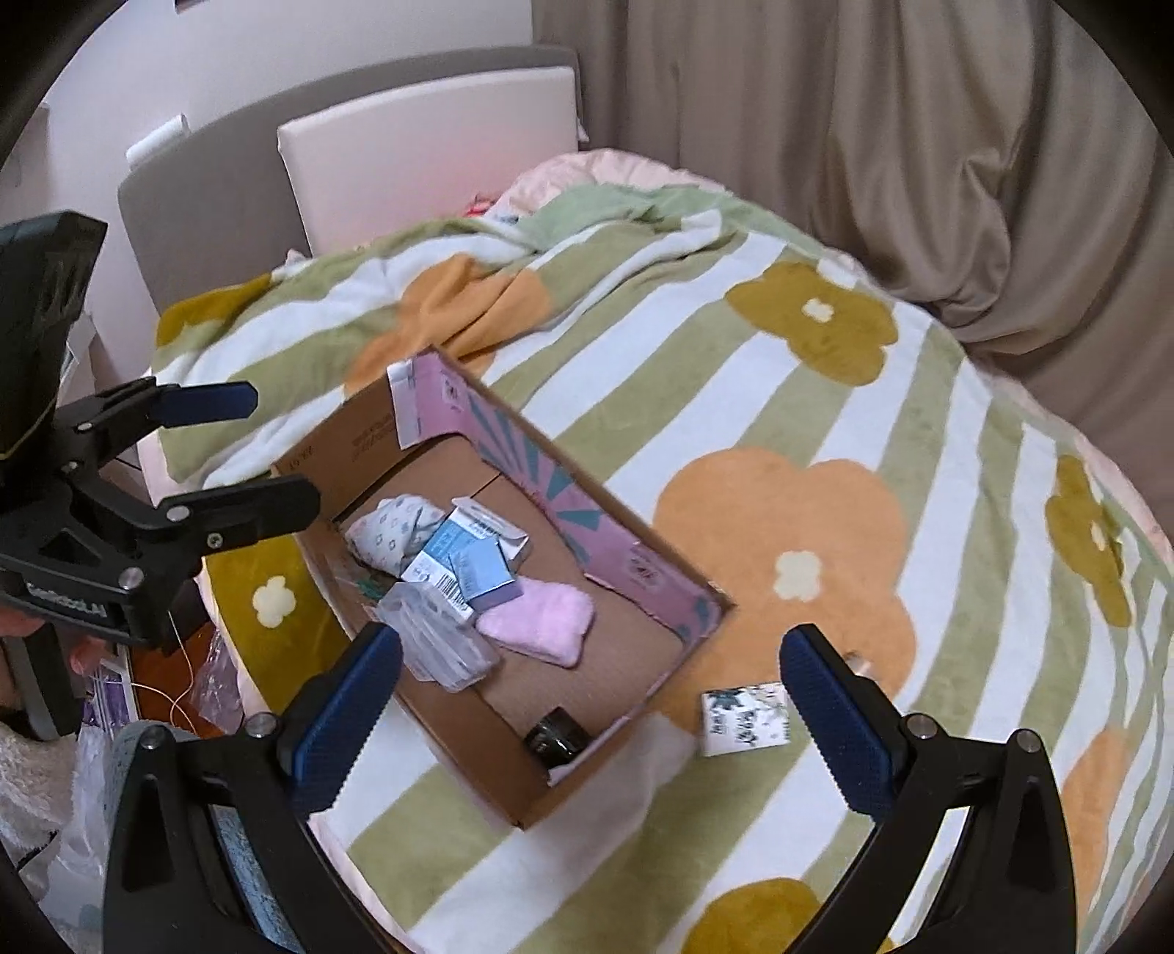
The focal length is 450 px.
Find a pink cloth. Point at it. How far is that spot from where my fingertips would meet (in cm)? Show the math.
Where the fingertips would meet: at (590, 626), depth ~ 12.9 cm
Pink cloth: at (539, 624), depth ~ 29.4 cm
Ahead = object depth - fingertip depth = 29.4 - 12.9 = 16.5 cm
Right of the fingertips ~ -3.3 cm
Down from the fingertips ~ 4.6 cm
Distance = sqrt(ahead**2 + right**2 + down**2) = sqrt(16.5**2 + (-3.3)**2 + 4.6**2) = 17.4 cm
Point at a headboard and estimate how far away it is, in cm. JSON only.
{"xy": [425, 139], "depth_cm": 61.9}
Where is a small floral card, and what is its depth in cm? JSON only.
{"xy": [742, 720], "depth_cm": 27.2}
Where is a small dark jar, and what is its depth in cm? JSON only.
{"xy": [555, 734], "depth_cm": 26.3}
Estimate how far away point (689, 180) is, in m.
0.728
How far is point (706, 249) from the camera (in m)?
0.640
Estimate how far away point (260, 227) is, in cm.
54.6
